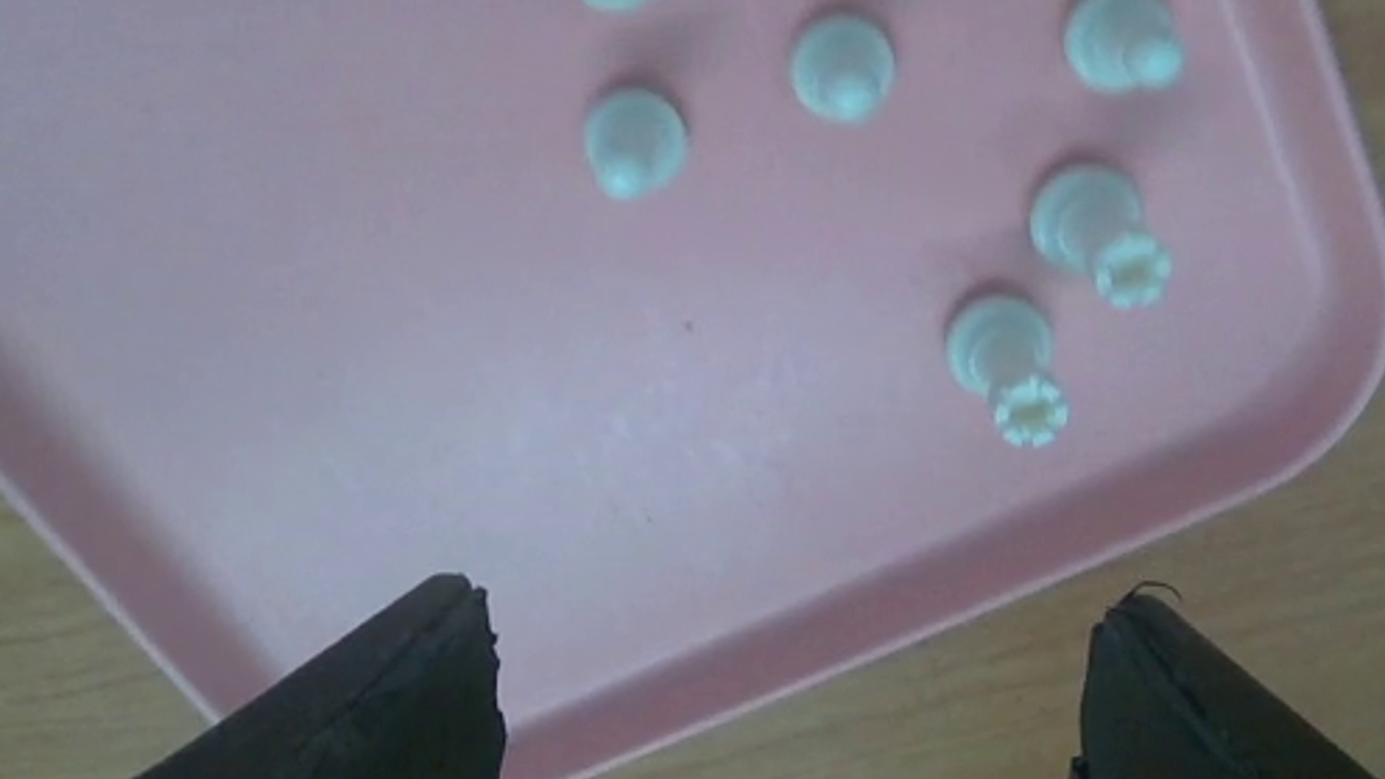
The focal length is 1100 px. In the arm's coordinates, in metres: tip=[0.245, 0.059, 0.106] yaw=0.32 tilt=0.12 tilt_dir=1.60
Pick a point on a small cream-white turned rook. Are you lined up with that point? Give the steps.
Small cream-white turned rook: at (1001, 342)
Spot straight below the gripper: (786, 279)
Offset right in the picture ~ 0.035 m
Offset up in the picture ~ -0.008 m
Picture right, in the arm's axes = (cos(yaw), sin(yaw)) = (cos(0.32), sin(0.32)) = (0.949, 0.315)
Picture up, in the arm's axes = (-sin(yaw), cos(yaw)) = (-0.315, 0.949)
Move = offset right * picture right + offset up * picture up = 0.035 * (0.949, 0.315) + (-0.008) * (-0.315, 0.949) = (0.036, 0.003) m
Goal = tip + move = (0.245, 0.059) + (0.036, 0.003) = (0.281, 0.062) m
Distance to move = sqrt(0.036**2 + 0.003**2) = 0.036 m
Lined up (within 0.02 m)? 0.036 >= 0.02, so no
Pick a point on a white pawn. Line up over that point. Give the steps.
White pawn: at (1126, 48)
Spot straight below the gripper: (786, 279)
Offset right in the picture ~ 0.047 m
Offset up in the picture ~ 0.041 m
Picture right, in the arm's axes = (cos(yaw), sin(yaw)) = (cos(0.32), sin(0.32)) = (0.949, 0.315)
Picture up, in the arm's axes = (-sin(yaw), cos(yaw)) = (-0.315, 0.949)
Move = offset right * picture right + offset up * picture up = 0.047 * (0.949, 0.315) + 0.041 * (-0.315, 0.949) = (0.032, 0.054) m
Goal = tip + move = (0.245, 0.059) + (0.032, 0.054) = (0.277, 0.113) m
Distance to move = sqrt(0.032**2 + 0.054**2) = 0.063 m
Lined up to begin with (within 0.02 m)? 0.063 >= 0.02, so no
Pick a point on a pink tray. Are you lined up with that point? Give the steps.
Pink tray: at (275, 294)
Spot straight below the gripper: (786, 279)
Offset right in the picture ~ -0.086 m
Offset up in the picture ~ -0.002 m
Picture right, in the arm's axes = (cos(yaw), sin(yaw)) = (cos(0.32), sin(0.32)) = (0.949, 0.315)
Picture up, in the arm's axes = (-sin(yaw), cos(yaw)) = (-0.315, 0.949)
Move = offset right * picture right + offset up * picture up = -0.086 * (0.949, 0.315) + (-0.002) * (-0.315, 0.949) = (-0.081, -0.029) m
Goal = tip + move = (0.245, 0.059) + (-0.081, -0.029) = (0.164, 0.030) m
Distance to move = sqrt((-0.081)**2 + (-0.029)**2) = 0.086 m
Lined up (within 0.02 m)? 0.086 >= 0.02, so no
